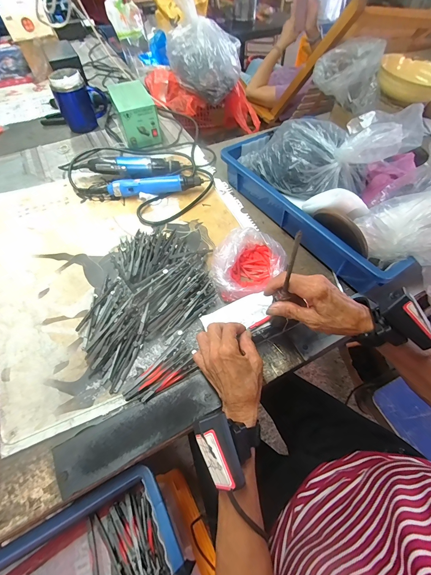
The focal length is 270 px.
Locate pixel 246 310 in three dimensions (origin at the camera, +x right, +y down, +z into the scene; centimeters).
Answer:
(4.8, 3.5, 41.3)

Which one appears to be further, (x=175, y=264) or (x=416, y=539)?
(x=175, y=264)

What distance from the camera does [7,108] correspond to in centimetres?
82.5

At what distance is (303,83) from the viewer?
0.95 m

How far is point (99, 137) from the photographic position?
2.492 ft

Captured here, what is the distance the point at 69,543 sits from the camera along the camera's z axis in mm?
384

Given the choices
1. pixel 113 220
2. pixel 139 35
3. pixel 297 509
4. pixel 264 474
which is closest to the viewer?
pixel 297 509

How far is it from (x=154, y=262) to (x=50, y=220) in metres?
0.28

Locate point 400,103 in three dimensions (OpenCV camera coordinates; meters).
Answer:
(0.501, -0.499, 0.722)

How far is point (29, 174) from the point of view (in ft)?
2.19

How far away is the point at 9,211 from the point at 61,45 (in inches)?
27.47

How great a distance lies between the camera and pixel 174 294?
44.7cm

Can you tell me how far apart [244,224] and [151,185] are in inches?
9.09

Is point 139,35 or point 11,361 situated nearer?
point 11,361

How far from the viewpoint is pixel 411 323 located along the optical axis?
27.9 centimetres

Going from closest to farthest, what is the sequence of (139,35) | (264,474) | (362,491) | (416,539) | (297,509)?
(416,539), (362,491), (297,509), (264,474), (139,35)

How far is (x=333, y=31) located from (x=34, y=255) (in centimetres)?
96.8

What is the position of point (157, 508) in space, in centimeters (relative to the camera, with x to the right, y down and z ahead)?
(-7.5, 28.6, 35.1)

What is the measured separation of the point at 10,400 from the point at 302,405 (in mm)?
485

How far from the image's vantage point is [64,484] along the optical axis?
0.33 metres

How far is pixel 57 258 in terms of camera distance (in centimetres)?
52.5

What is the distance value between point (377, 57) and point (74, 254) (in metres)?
0.84

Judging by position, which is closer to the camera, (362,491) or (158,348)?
(362,491)
